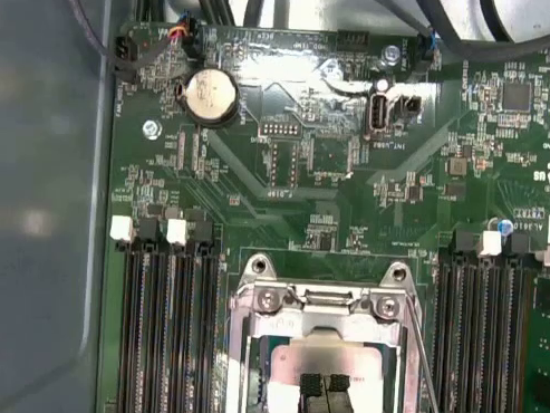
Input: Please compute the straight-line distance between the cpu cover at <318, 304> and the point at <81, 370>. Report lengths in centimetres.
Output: Roughly 9 centimetres in a straight line.
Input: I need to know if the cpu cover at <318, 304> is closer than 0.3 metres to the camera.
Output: Yes
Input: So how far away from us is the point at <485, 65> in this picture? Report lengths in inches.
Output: 7 inches from the camera.
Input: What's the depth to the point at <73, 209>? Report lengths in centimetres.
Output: It's about 16 centimetres away.
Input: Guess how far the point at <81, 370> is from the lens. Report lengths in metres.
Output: Estimated at 0.17 metres.
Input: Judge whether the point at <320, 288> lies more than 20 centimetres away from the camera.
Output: No
